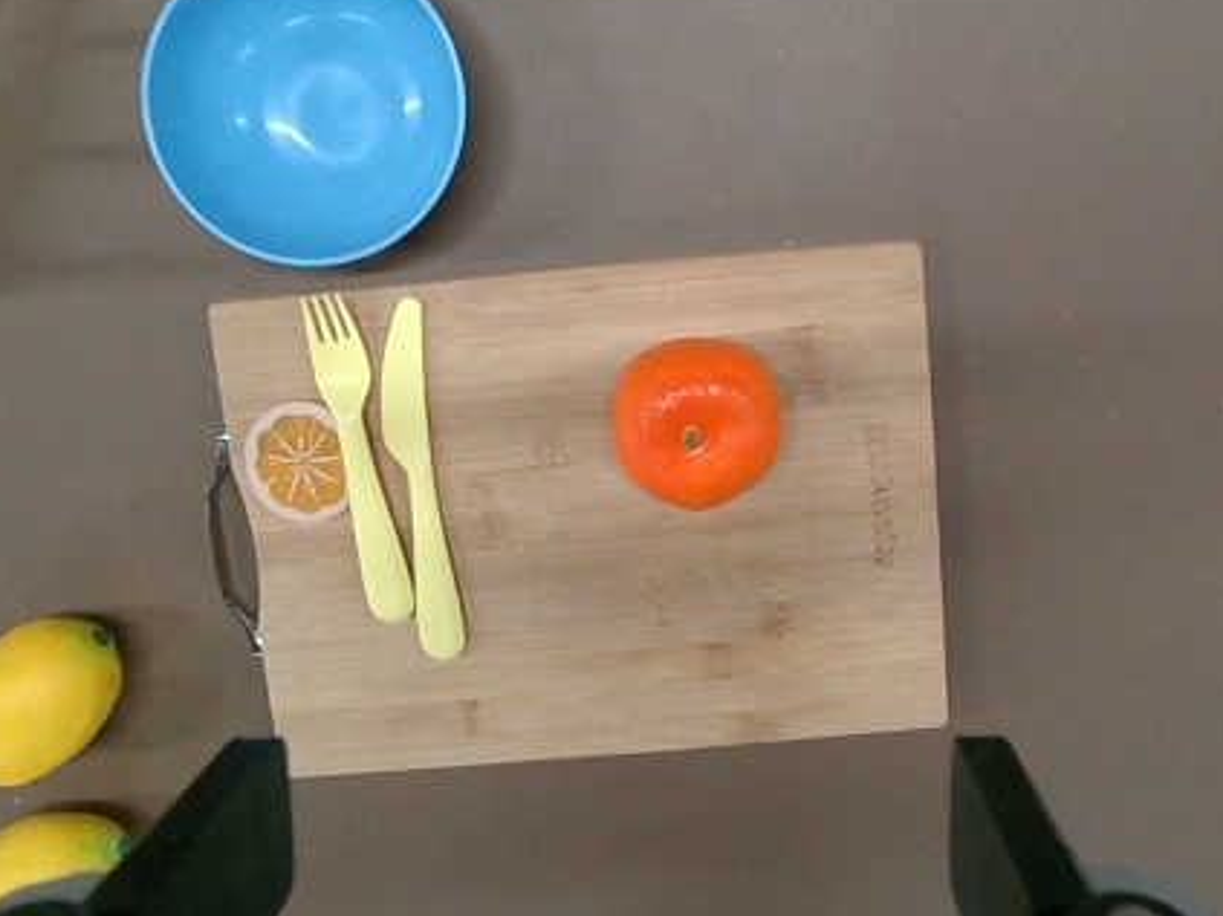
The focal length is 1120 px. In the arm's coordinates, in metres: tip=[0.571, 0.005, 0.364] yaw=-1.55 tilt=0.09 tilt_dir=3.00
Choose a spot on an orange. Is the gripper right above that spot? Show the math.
Orange: at (695, 400)
Going straight down, the gripper lands at: (682, 345)
Error right in the picture ~ 0.006 m
Error up in the picture ~ -0.018 m
Picture right, in the arm's axes = (cos(yaw), sin(yaw)) = (cos(-1.55), sin(-1.55)) = (0.021, -1.000)
Picture up, in the arm's axes = (-sin(yaw), cos(yaw)) = (1.000, 0.021)
Move = error right * picture right + error up * picture up = 0.006 * (0.021, -1.000) + (-0.018) * (1.000, 0.021) = (-0.018, -0.006) m
New position = tip + move = (0.571, 0.005) + (-0.018, -0.006) = (0.553, -0.001) m
Length of the move = sqrt((-0.018)**2 + (-0.006)**2) = 0.019 m
Lined up (within 0.02 m)? 0.019 < 0.02, so yes
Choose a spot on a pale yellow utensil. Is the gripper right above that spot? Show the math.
Pale yellow utensil: at (342, 362)
Going straight down, the gripper lands at: (682, 345)
Error right in the picture ~ -0.157 m
Error up in the picture ~ -0.011 m
Picture right, in the arm's axes = (cos(yaw), sin(yaw)) = (cos(-1.55), sin(-1.55)) = (0.021, -1.000)
Picture up, in the arm's axes = (-sin(yaw), cos(yaw)) = (1.000, 0.021)
Move = error right * picture right + error up * picture up = -0.157 * (0.021, -1.000) + (-0.011) * (1.000, 0.021) = (-0.014, 0.157) m
New position = tip + move = (0.571, 0.005) + (-0.014, 0.157) = (0.557, 0.162) m
Length of the move = sqrt((-0.014)**2 + 0.157**2) = 0.158 m
Lined up (within 0.02 m)? 0.158 >= 0.02, so no
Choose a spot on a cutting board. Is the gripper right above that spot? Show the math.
Cutting board: at (637, 622)
Going straight down, the gripper lands at: (682, 345)
Error right in the picture ~ -0.025 m
Error up in the picture ~ -0.140 m
Picture right, in the arm's axes = (cos(yaw), sin(yaw)) = (cos(-1.55), sin(-1.55)) = (0.021, -1.000)
Picture up, in the arm's axes = (-sin(yaw), cos(yaw)) = (1.000, 0.021)
Move = error right * picture right + error up * picture up = -0.025 * (0.021, -1.000) + (-0.140) * (1.000, 0.021) = (-0.141, 0.022) m
New position = tip + move = (0.571, 0.005) + (-0.141, 0.022) = (0.430, 0.027) m
Length of the move = sqrt((-0.141)**2 + 0.022**2) = 0.143 m
Lined up (within 0.02 m)? 0.143 >= 0.02, so no
